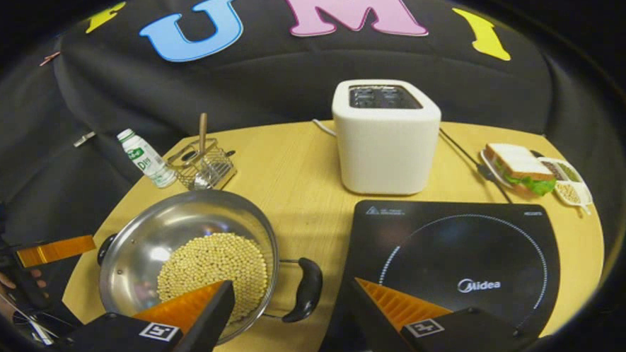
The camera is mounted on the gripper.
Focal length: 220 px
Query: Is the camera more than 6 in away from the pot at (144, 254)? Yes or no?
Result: Yes
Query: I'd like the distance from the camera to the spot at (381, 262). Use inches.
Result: 7.1 in, roughly.
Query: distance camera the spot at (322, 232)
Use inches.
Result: Its depth is about 11.2 in.
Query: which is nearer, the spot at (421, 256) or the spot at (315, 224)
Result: The spot at (421, 256) is closest.
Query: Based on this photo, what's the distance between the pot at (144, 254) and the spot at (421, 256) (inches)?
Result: About 14.5 in.
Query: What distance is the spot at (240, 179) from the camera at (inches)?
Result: I'd estimate 16.4 in.
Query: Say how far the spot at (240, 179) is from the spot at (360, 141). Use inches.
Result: Straight line: 10.5 in.
